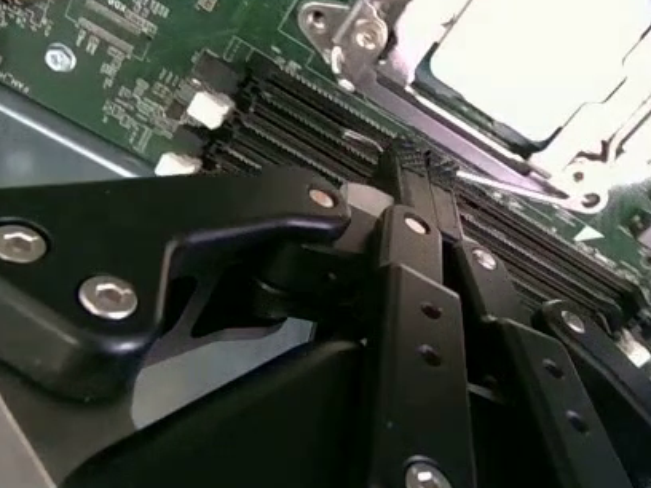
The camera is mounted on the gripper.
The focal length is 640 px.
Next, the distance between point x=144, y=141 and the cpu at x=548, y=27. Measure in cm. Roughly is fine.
Somewhere around 11 cm.
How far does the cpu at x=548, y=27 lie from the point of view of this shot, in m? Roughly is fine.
That's 0.15 m.
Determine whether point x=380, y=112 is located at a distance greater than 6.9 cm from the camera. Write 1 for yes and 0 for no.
1
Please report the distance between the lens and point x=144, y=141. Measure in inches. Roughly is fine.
Estimated at 7 in.
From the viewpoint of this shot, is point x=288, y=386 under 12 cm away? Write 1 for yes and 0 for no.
1
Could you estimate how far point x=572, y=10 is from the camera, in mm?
I'd estimate 144 mm.
